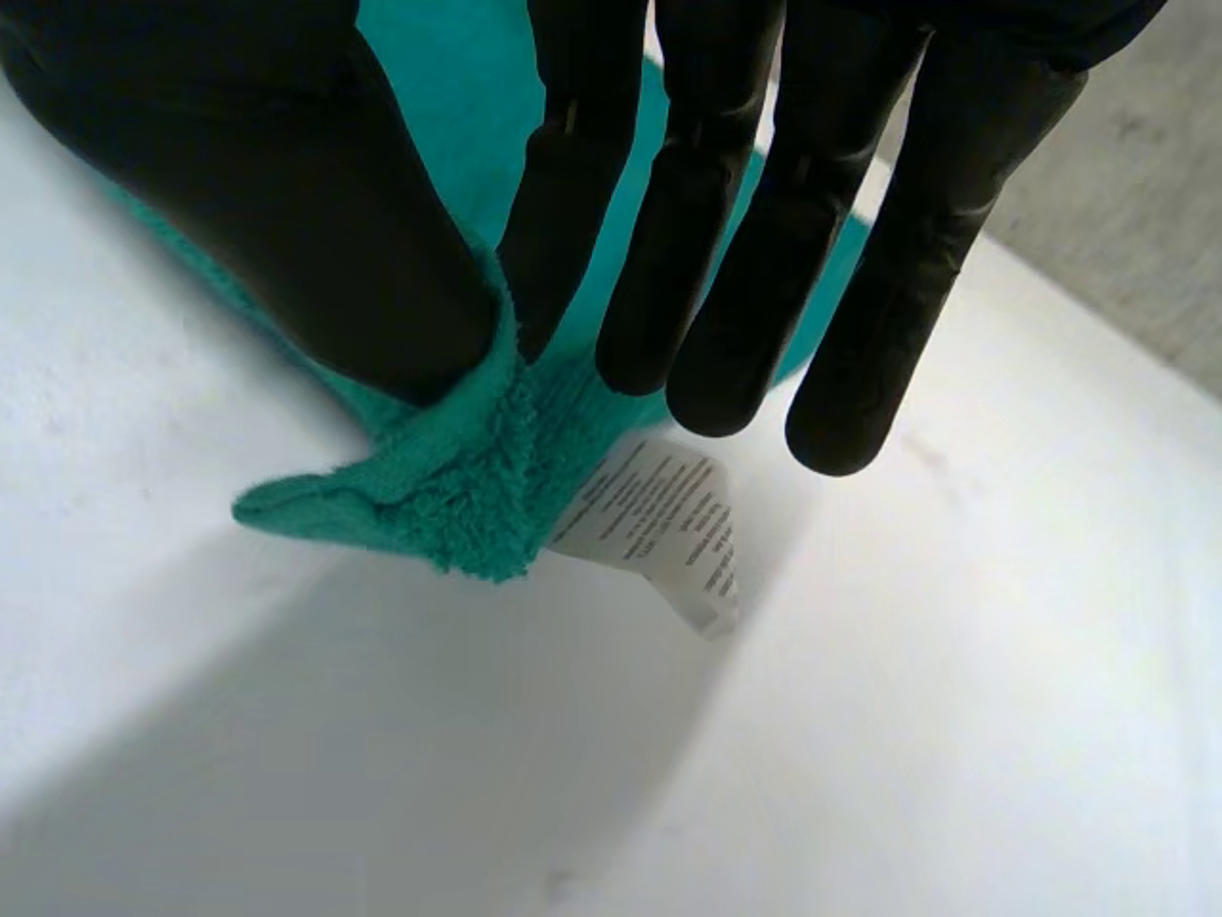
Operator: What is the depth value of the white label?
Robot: about 19.2cm
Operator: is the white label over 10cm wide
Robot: nope
